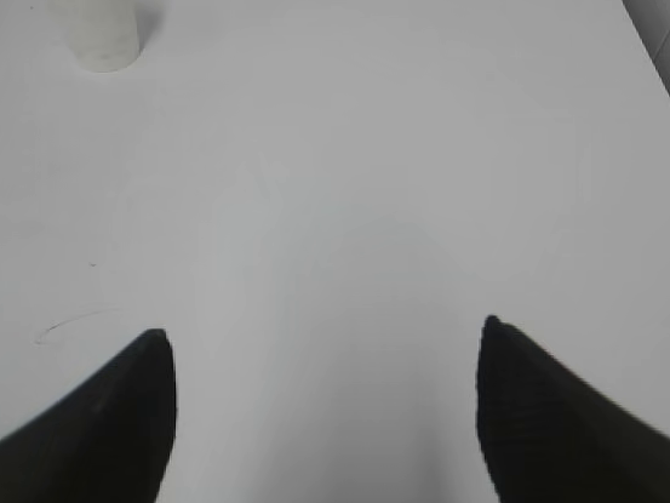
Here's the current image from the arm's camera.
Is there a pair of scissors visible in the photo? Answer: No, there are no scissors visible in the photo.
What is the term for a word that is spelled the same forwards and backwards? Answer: A palindrome
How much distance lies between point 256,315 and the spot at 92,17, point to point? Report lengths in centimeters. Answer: Looks like 26.4 centimeters.
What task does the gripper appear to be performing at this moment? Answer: No specific task is evident, as nothing can be seen held between the gripper's fingers.
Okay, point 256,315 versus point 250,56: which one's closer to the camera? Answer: I'd say point 256,315.
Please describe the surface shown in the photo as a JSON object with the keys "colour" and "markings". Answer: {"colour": "white or pale grey", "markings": "a thin curved dark line and a small dark speck"}
